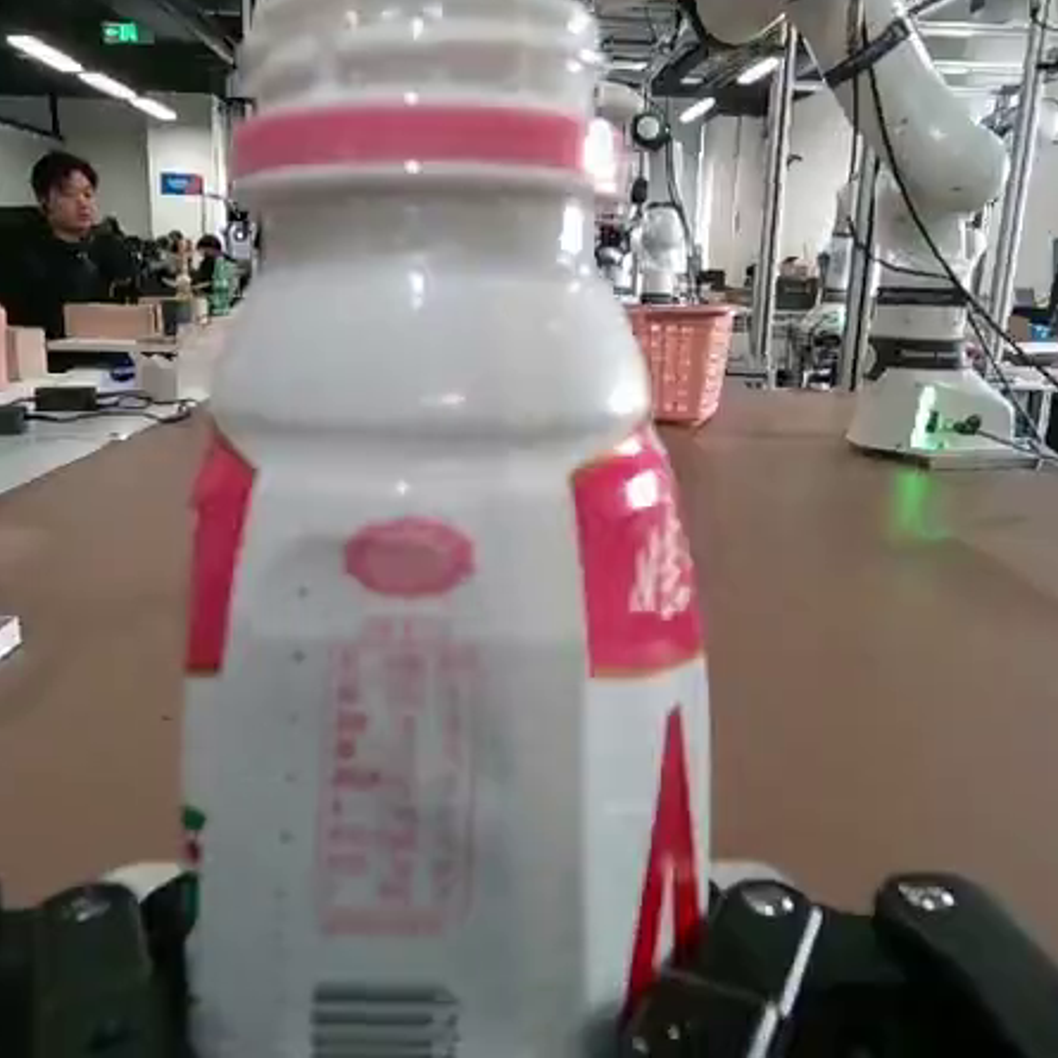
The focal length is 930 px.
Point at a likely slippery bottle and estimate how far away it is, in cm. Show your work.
Location: (448, 695)
Endpoints: (198, 517), (676, 517)
Apparent size = 676 - 198 = 478 px
Real size ≈ 4.7 cm
Distance = focal length · real size / apparent size = 930 · 4.7 / 478 = 9.1 cm
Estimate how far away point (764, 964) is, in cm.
9.5
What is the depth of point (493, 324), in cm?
8.7
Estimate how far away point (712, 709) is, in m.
0.471
